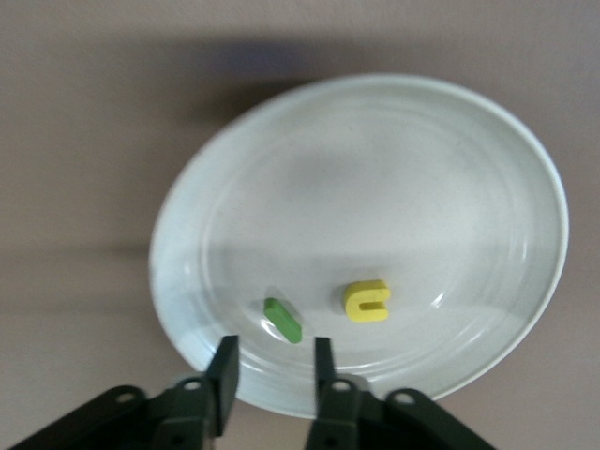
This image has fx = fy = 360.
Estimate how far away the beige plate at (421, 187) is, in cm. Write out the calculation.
Real size ≈ 19.0 cm
Edge pixels: (150, 274), (567, 212)
Apparent size = √((567 − 150)² + (274 − 212)²) = 422 px
Depth = focal length × real size ÷ apparent size = 360 × 19.0 ÷ 422 = 16.2 cm
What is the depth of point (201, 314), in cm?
19.2
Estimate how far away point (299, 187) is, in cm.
16.9
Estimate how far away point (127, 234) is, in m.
0.184
